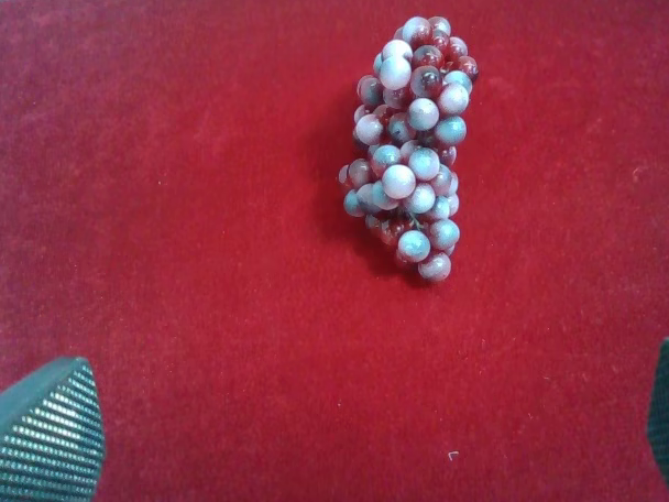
Are you pointing at the grapes @ (x=414, y=138) closely enough that the miss is under 2.5 cm?
No
What's the remaining forward stroke to the grapes @ (x=414, y=138)? (Unit: centimeters) No need to be exact.
28 cm
